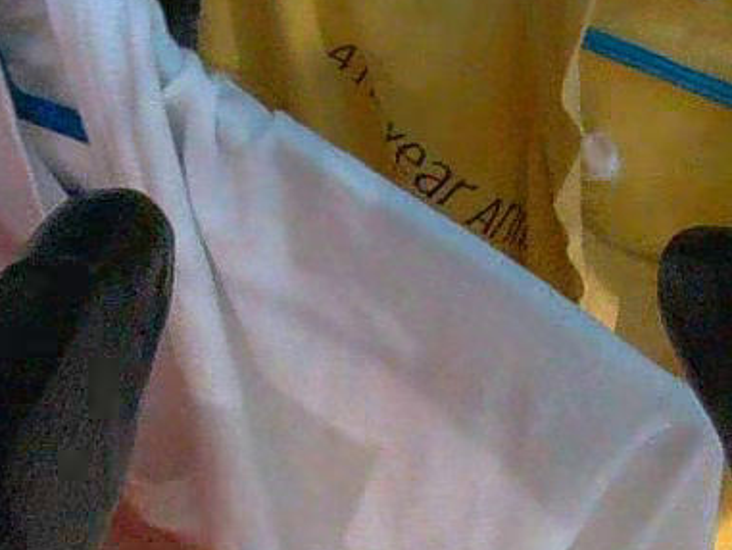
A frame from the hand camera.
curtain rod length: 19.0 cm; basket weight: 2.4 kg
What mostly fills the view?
Fabric or clothing
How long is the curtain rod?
19.0 cm
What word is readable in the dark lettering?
"year"
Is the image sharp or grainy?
Grainy and soft
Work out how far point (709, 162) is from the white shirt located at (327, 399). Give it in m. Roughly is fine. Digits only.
0.21
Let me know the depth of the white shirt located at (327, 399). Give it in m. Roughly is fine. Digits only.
0.25
